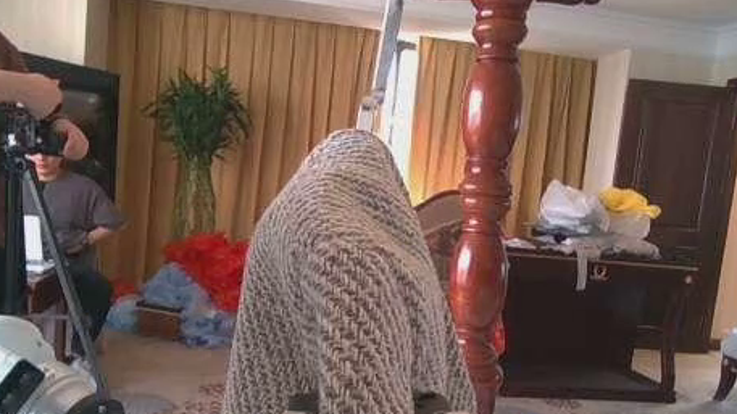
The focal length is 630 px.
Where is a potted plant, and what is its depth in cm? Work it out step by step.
Position in the image: (202, 116)
Endpoints: (189, 76), (216, 207)
Span in the image = √((216 − 189)² + (207 − 76)²) = 134 px
Physical span ≈ 98.7 cm
Distance = focal length × physical span / span in the image = 630 × 98.7 / 134 = 464.0 cm
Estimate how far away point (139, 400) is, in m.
2.926
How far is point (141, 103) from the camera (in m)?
4.848
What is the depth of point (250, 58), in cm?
496.6
